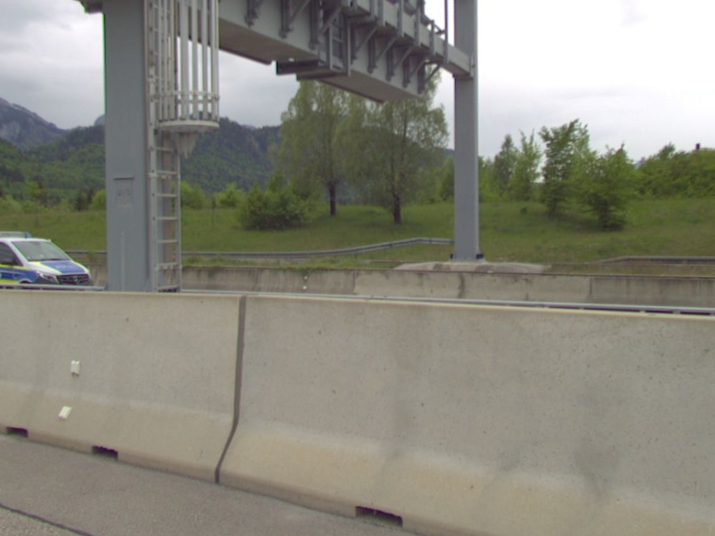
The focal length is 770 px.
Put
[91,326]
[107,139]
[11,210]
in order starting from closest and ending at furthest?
[91,326], [107,139], [11,210]

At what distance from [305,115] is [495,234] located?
663 inches

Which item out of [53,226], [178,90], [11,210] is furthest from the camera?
[11,210]

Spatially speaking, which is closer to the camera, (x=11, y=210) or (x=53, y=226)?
(x=53, y=226)

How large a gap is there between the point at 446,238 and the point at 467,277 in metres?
26.6

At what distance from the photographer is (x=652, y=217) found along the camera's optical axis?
52857 mm

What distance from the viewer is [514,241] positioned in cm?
4742

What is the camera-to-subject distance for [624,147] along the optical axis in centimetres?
4943

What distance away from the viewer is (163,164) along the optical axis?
378 inches

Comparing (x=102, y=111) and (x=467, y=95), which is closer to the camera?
(x=102, y=111)

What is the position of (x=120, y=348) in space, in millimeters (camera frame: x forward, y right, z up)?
(5638, -1751, -578)

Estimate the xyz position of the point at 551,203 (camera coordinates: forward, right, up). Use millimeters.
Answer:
(52970, 13183, 4284)

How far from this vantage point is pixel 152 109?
29.9 feet

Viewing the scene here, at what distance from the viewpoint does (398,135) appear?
49.0m

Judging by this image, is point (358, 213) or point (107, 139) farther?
point (358, 213)

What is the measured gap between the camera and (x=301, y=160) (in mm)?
56138

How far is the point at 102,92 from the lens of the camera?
939 centimetres

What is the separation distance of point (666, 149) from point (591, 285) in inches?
1836

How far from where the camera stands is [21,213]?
2989 inches

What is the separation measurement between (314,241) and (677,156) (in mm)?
31114

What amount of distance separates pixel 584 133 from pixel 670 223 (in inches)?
545

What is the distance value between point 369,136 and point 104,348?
45292 mm

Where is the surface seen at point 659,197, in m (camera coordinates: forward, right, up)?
(58.93, 22.73, 5.24)
